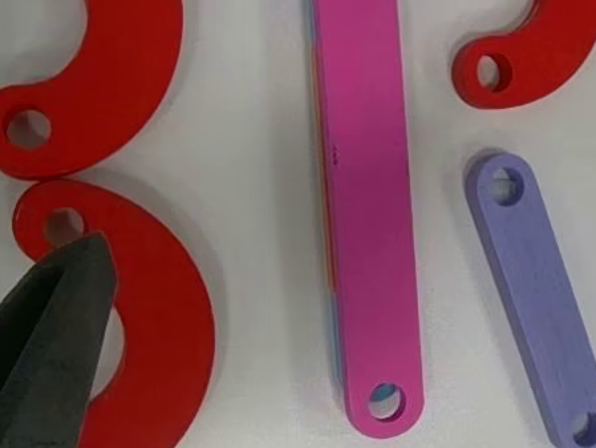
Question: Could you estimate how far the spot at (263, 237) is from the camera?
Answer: That's 8.2 in.

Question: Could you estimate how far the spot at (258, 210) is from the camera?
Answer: That's 8.2 in.

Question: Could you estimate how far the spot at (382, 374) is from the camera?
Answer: That's 8.1 in.

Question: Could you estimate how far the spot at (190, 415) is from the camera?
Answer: That's 7.7 in.

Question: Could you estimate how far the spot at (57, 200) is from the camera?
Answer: That's 7.4 in.

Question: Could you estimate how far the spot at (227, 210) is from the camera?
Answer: That's 8.1 in.

